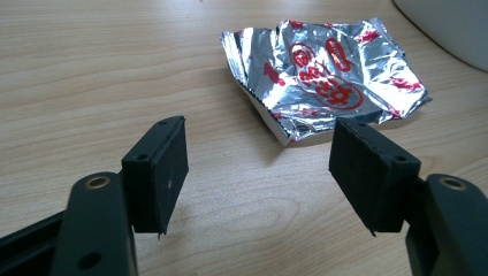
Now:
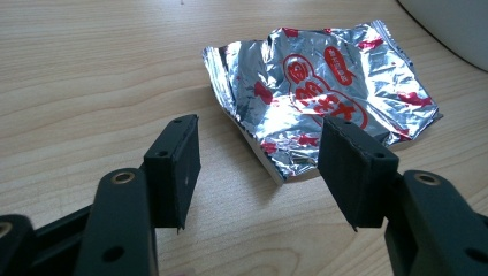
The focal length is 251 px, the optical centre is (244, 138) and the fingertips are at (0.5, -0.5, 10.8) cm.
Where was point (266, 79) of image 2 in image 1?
[274, 62]
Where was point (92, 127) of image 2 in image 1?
[124, 94]
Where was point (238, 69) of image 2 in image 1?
[251, 51]
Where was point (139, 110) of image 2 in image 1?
[164, 84]
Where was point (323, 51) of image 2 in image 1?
[325, 42]
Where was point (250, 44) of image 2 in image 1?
[261, 31]
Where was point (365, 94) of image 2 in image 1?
[361, 80]
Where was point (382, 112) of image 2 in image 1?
[377, 94]
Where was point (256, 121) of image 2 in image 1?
[264, 95]
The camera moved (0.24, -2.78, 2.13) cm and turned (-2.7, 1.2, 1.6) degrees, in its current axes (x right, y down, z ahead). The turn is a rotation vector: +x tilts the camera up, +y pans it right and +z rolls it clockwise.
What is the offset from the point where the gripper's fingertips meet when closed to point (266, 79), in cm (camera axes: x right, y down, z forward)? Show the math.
In image 1: (274, 62)
Lens distortion: small
Corrected for the turn = (274, 62) rotated by (2.7, -1.2, -1.6) degrees = (267, 48)
Shift in y = 48 - 79 = -31 px
Pixels from centre = 48 - 138 = -90 px
Depth = (focal length * move down - pixels from centre * move ahead) / shift = (251 * (-2.78) - (-90) * 2.13) / (-31) = (-697.78 - (-191.7)) / (-31) = -506.08 / (-31) = 16.3 cm
Right of the camera = (x - centre x) * depth / focal length = (266 - 244) * 16.3 / 251 = 1.4 cm
Down from the camera = (y - centre y) * depth / focal length = (79 - 138) * 16.3 / 251 = -3.8 cm
Offset = (right, down, depth) - fingertips = (1.4, -3.8, 16.3) - (0.5, -0.5, 10.8) = (0.9, -3.3, 5.5) cm
Would the fingertips close on that exact spot? no
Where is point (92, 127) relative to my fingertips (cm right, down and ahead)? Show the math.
In image 1: (124, 94)
Lens distortion: small
Corrected for the turn = (124, 94) rotated by (2.7, -1.2, -1.6) degrees = (115, 85)
Shift in y = 85 - 127 = -42 px
Pixels from centre = 85 - 138 = -53 px
Depth = (focal length * move down - pixels from centre * move ahead) / shift = (251 * (-2.78) - (-53) * 2.13) / (-42) = (-697.78 - (-112.89)) / (-42) = -584.89 / (-42) = 13.9 cm
Right of the camera = (x - centre x) * depth / focal length = (92 - 244) * 13.9 / 251 = -8.4 cm
Down from the camera = (y - centre y) * depth / focal length = (127 - 138) * 13.9 / 251 = -0.6 cm
Offset = (right, down, depth) - fingertips = (-8.4, -0.6, 13.9) - (0.5, -0.5, 10.8) = (-8.9, -0.1, 3.1) cm
Would the fingertips close on that exact spot? no
